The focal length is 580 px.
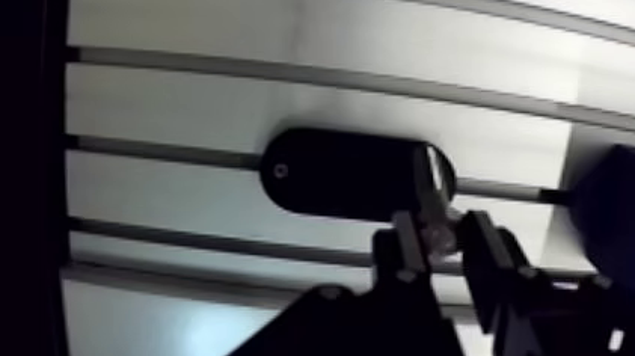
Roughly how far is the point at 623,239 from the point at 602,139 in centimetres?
6.0

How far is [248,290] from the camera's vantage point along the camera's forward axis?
0.33m

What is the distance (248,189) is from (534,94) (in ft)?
0.54

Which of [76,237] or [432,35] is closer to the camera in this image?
[432,35]

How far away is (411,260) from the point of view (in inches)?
5.76

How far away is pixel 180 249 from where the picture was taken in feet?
1.07

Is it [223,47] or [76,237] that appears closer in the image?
[223,47]

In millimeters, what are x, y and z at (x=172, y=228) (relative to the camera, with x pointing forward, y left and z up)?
(321, 82, -29)

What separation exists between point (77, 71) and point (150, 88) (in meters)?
0.04

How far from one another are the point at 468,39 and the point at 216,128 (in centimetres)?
14.1

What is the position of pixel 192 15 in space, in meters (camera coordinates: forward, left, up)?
(0.287, 0.065, 0.084)

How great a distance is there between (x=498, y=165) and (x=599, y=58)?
85 millimetres

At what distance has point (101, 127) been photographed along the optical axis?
0.30 metres

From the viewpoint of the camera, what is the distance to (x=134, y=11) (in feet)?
0.94

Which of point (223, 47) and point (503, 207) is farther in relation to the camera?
point (503, 207)

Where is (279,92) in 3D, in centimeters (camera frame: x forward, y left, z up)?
(29.9, 2.0, 4.4)

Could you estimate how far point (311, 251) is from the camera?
1.082 feet

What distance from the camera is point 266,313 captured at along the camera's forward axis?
0.32m

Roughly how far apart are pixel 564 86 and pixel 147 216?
0.24 metres

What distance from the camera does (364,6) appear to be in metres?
0.28

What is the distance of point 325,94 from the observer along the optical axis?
0.30 meters
